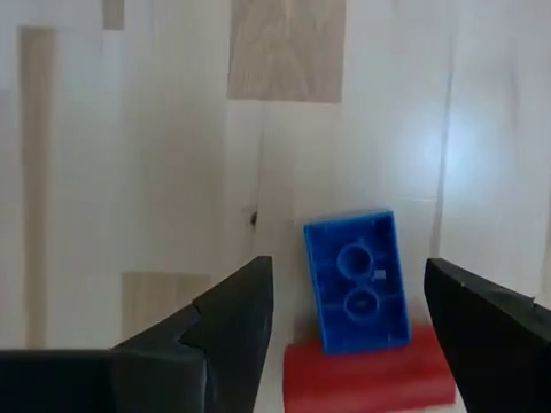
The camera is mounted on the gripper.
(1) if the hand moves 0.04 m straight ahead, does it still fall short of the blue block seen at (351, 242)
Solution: Nope.
